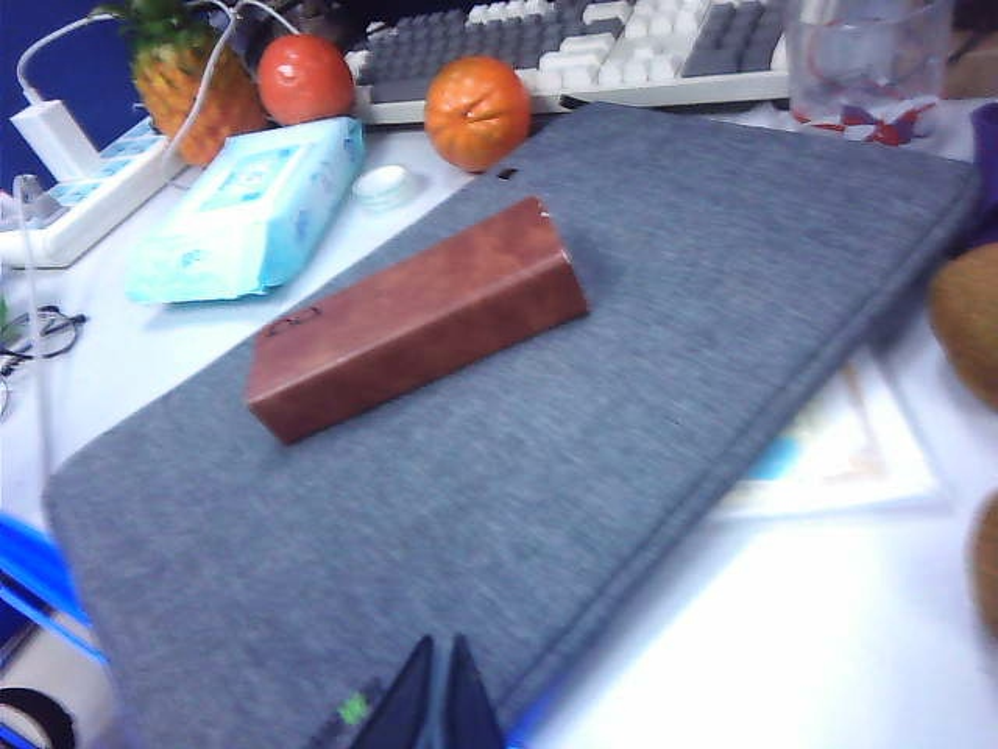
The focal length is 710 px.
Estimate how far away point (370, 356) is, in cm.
31.9
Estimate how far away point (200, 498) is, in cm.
33.3
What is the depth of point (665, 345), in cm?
29.8
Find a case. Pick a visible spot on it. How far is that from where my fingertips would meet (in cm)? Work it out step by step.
Where the fingertips would meet: at (441, 648), depth ≈ 9.6 cm
Case: at (418, 314), depth ≈ 31.9 cm
Forward = object depth − fingertip depth = 31.9 − 9.6 = 22.3 cm
Right of the fingertips ≈ -3.1 cm
Down from the fingertips ≈ -6.3 cm
Distance = √(forward² + right² + down²) = √(22.3² + (-3.1)² + (-6.3)²) = 23.4 cm
